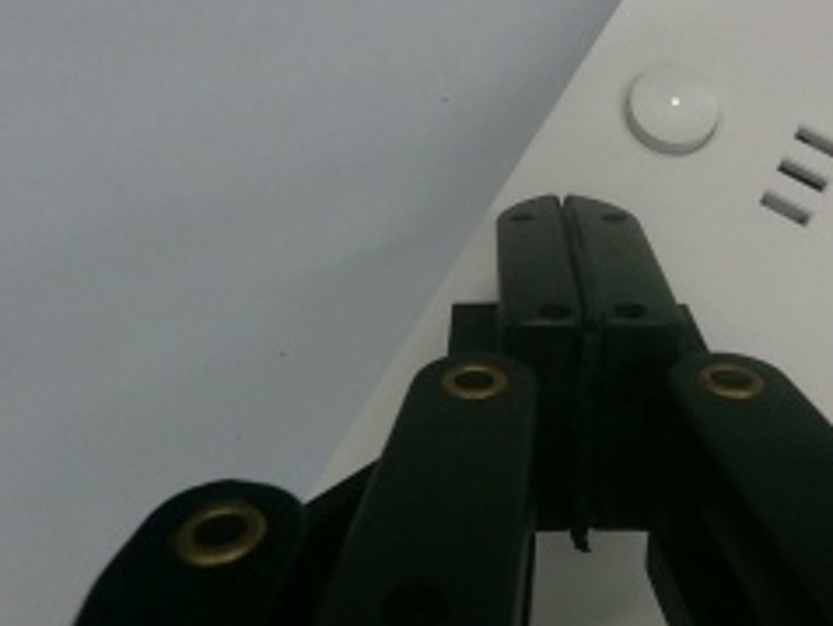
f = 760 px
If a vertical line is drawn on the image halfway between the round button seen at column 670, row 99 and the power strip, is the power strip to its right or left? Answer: right
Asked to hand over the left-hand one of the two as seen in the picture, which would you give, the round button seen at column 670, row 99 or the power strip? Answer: the round button
